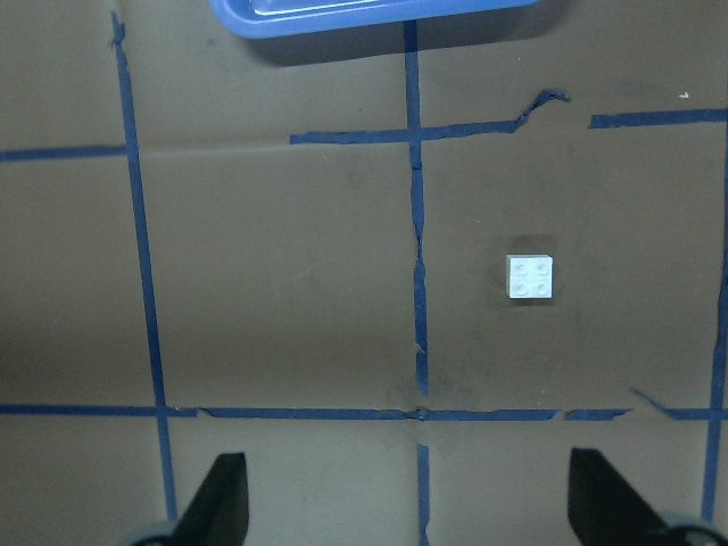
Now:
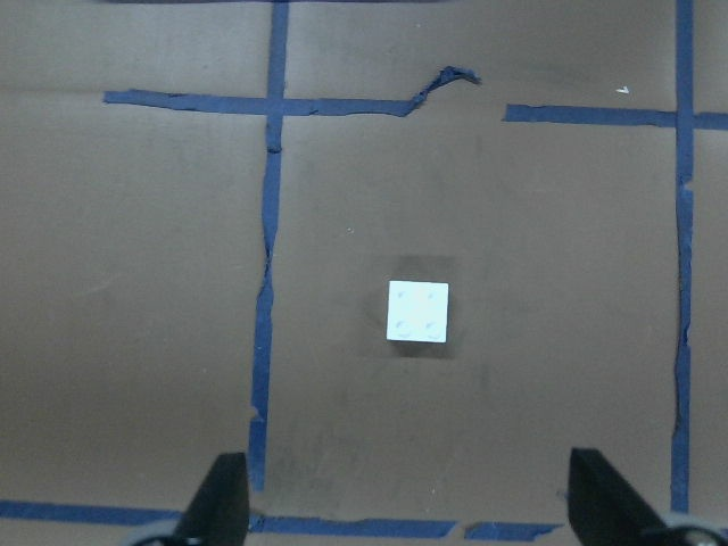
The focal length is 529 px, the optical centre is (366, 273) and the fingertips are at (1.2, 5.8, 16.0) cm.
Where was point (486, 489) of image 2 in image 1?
[579, 388]
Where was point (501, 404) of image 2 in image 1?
[589, 333]
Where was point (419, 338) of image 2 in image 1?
[533, 296]
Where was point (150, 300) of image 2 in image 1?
[341, 279]
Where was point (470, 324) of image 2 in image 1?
[566, 281]
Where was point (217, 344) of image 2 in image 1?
[389, 305]
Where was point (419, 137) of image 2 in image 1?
[524, 147]
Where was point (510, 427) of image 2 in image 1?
[596, 348]
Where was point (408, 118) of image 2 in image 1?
[515, 134]
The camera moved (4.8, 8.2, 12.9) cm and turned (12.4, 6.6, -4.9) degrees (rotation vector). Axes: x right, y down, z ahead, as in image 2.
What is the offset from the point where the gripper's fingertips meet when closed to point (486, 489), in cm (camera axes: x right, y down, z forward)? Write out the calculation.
In image 1: (579, 388)
Lens distortion: small
With the camera's turn undone = (579, 388) rotated by (-12.4, -6.6, 4.9) degrees = (508, 525)
Disparity in y = 525 - 489 = 36 px
Pixels from centre = 525 - 273 = 252 px
Depth = (focal length · move down - pixels from centre · move ahead) / disparity = (529 · 8.2 - 252 · 12.9) / 36 = (4337.8 - 3250.8) / 36 = 1087 / 36 = 30.2 cm
Right of the camera = (x - centre x) · depth / focal length = (486 - 366) · 30.2 / 529 = 6.9 cm
Down from the camera = (y - centre y) · depth / focal length = (489 - 273) · 30.2 / 529 = 12.3 cm
Offset = (right, down, depth) - fingertips = (6.9, 12.3, 30.2) - (1.2, 5.8, 16.0) = (5.7, 6.5, 14.2) cm
Between the fingers? no
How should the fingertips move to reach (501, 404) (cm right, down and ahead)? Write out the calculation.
In image 1: (589, 333)
Lens distortion: small
With the camera's turn undone = (589, 333) rotated by (-12.4, -6.6, 4.9) degrees = (519, 466)
Disparity in y = 466 - 404 = 62 px
Pixels from centre = 466 - 273 = 193 px
Depth = (focal length · move down - pixels from centre · move ahead) / disparity = (529 · 8.2 - 193 · 12.9) / 62 = (4337.8 - 2489.7) / 62 = 1848.1 / 62 = 29.8 cm
Right of the camera = (x - centre x) · depth / focal length = (501 - 366) · 29.8 / 529 = 7.6 cm
Down from the camera = (y - centre y) · depth / focal length = (404 - 273) · 29.8 / 529 = 7.4 cm
Offset = (right, down, depth) - fingertips = (7.6, 7.4, 29.8) - (1.2, 5.8, 16.0) = (6.4, 1.6, 13.8) cm
Between the fingers? no
